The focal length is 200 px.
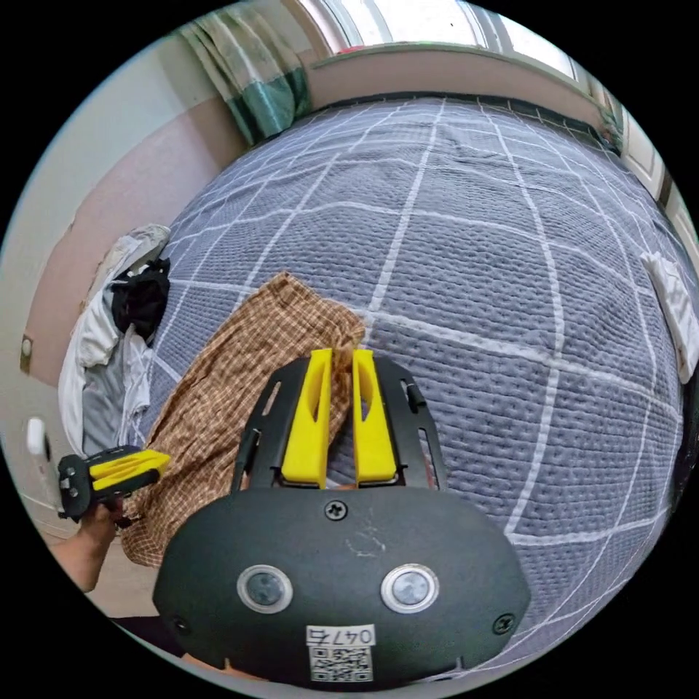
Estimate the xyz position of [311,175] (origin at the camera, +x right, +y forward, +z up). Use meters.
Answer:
(-0.087, 0.347, 0.390)

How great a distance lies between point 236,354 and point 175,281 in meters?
0.386

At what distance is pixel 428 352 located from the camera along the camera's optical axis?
7.02 inches

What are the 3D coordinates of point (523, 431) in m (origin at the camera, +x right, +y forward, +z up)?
(0.148, 0.131, -0.067)

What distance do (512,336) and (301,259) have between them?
265 mm

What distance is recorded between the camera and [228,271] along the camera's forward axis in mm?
302

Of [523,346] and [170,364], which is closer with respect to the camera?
[523,346]

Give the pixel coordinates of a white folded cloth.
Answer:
[670, 306]

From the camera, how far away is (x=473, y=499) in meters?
0.127

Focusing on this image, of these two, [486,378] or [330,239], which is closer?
[486,378]

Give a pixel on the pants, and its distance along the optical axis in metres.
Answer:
[232,371], 0.218 metres

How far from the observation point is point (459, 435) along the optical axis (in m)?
0.148

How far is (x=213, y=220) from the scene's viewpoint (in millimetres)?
442

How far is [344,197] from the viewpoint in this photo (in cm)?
28.2

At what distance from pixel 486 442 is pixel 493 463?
0.066ft

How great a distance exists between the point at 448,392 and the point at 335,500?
5.74 inches

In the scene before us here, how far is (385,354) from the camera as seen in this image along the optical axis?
18.8 cm

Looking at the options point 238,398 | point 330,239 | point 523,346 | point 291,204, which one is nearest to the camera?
point 523,346

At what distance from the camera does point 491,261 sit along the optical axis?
0.610ft
